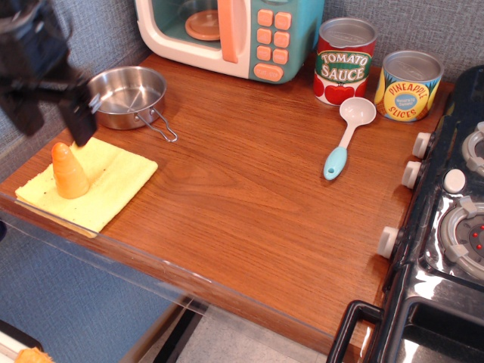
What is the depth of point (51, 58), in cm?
35.2
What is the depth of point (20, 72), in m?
0.342
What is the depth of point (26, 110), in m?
0.392
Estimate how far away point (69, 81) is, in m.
0.339
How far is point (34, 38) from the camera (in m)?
0.333
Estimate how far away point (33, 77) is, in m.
0.341
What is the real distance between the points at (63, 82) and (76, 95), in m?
0.014
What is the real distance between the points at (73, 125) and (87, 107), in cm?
2.0
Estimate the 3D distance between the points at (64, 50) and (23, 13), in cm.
4.9
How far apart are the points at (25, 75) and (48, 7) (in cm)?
5.2
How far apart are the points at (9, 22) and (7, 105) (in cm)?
8.2
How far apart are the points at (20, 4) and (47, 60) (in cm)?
4.3
